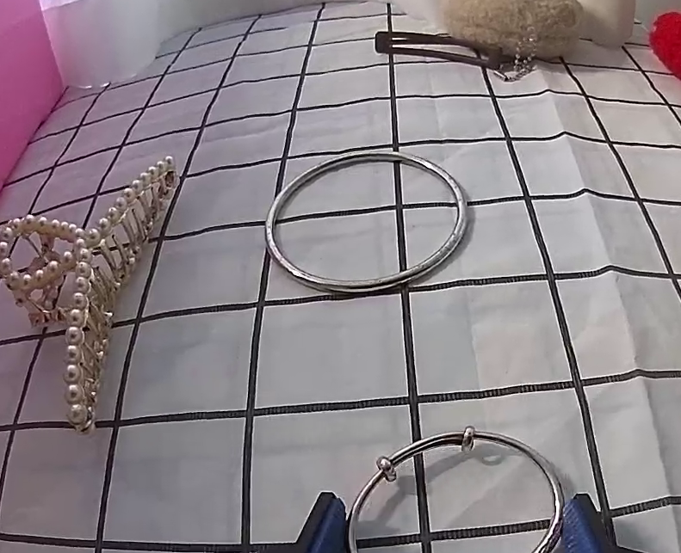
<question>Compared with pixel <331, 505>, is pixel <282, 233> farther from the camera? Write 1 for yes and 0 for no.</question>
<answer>1</answer>
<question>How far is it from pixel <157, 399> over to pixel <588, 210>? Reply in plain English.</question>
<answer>About 6.4 inches, straight-line.</answer>
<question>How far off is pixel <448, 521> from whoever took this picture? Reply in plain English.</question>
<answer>Approximately 4.6 inches.</answer>
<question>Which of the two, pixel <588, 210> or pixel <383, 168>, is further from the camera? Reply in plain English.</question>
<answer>Looks like pixel <383, 168>.</answer>
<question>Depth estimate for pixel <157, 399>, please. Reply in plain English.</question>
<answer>I'd estimate 6.1 inches.</answer>
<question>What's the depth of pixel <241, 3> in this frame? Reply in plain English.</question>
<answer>Maybe 14.0 inches.</answer>
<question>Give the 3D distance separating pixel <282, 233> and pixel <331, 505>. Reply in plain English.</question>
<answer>roughly 4.3 inches</answer>
